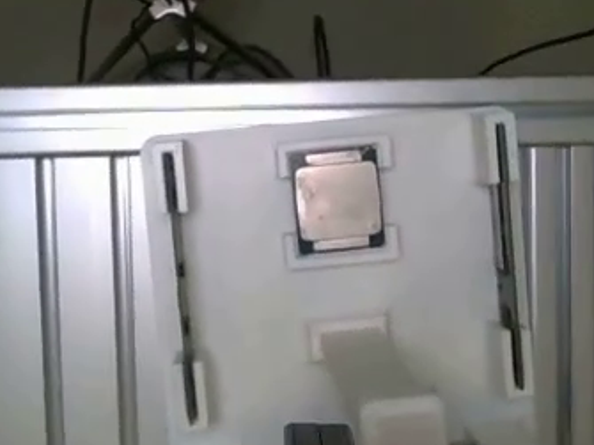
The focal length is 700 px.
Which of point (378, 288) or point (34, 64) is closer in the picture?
point (378, 288)

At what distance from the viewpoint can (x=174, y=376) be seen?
35.3 cm

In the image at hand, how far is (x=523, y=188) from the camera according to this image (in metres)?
0.384

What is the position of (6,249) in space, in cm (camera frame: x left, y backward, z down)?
(15.5, -36.6, 1.4)

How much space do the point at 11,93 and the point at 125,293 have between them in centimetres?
12.2

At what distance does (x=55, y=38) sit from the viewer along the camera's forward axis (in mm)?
1157

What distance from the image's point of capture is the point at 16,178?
36.3 centimetres

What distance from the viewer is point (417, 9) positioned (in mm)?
1202

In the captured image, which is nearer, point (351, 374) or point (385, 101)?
point (351, 374)

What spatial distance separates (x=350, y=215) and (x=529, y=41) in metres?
0.995

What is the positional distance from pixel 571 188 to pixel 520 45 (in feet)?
2.995

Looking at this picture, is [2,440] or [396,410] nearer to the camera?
[396,410]

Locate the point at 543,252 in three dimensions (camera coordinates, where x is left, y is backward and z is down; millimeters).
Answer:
(-134, -388, 16)

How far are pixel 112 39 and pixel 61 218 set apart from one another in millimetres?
883

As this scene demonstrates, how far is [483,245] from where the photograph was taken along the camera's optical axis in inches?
14.73

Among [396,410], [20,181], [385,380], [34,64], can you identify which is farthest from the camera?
[34,64]

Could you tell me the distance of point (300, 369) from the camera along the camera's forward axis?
371mm

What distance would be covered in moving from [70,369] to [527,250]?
0.840 feet

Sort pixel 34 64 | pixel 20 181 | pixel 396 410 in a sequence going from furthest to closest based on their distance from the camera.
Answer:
pixel 34 64
pixel 20 181
pixel 396 410

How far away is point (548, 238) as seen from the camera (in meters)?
0.387

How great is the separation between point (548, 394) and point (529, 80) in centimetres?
17.3

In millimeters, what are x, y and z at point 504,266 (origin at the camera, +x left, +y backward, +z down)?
(-106, -362, 22)

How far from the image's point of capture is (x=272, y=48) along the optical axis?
1.183 metres
